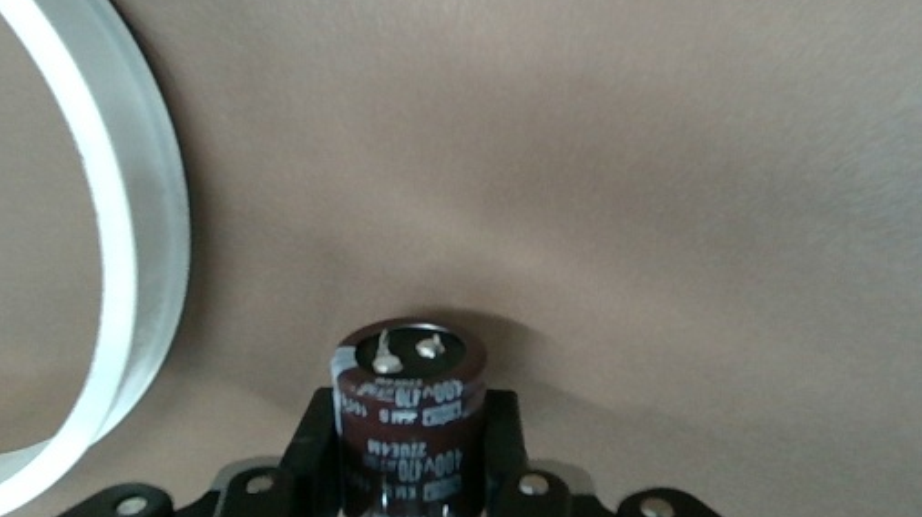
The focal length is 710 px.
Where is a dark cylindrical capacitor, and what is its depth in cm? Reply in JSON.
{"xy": [409, 375], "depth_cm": 13.3}
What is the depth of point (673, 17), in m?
0.141
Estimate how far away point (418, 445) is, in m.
0.130
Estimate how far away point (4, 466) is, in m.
0.177
